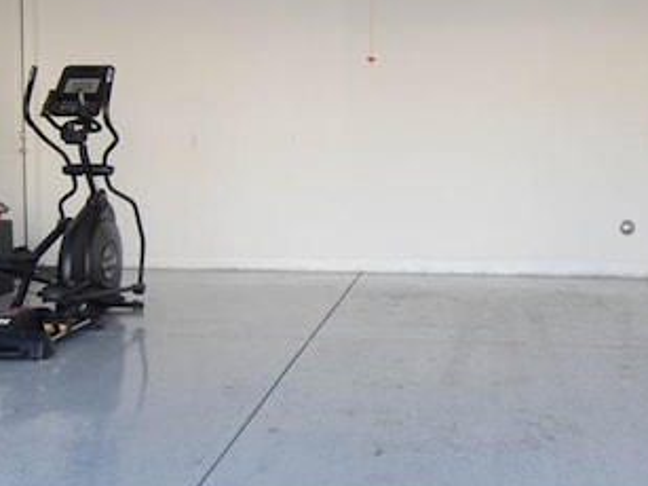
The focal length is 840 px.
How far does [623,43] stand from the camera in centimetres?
681

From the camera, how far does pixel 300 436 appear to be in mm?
3330

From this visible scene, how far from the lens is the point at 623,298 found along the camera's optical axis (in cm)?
605

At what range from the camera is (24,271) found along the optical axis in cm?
493

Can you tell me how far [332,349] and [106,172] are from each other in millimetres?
1770

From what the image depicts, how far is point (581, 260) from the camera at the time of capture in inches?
277

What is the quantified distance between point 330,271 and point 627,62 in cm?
309

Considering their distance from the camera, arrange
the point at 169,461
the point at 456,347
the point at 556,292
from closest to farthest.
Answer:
the point at 169,461 → the point at 456,347 → the point at 556,292

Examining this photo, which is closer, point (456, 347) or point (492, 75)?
point (456, 347)

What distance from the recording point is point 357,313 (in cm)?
563

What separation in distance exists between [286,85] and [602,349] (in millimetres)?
3845

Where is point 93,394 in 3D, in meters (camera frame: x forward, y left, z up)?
(3.92, 1.05, -0.69)

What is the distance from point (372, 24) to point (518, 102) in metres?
1.42

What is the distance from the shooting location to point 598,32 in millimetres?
6837

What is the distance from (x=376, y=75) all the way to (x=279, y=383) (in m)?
3.84

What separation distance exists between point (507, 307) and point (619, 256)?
1.73 meters

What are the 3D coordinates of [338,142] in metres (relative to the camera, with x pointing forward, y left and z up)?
(7.28, -0.13, 0.88)

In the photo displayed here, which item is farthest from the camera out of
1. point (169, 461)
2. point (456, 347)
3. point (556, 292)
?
point (556, 292)

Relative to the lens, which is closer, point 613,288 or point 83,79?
point 83,79

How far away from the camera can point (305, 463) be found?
3053mm

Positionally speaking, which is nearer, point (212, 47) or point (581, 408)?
point (581, 408)

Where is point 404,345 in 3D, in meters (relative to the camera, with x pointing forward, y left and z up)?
(4.75, -0.46, -0.58)

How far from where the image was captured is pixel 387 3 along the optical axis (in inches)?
280
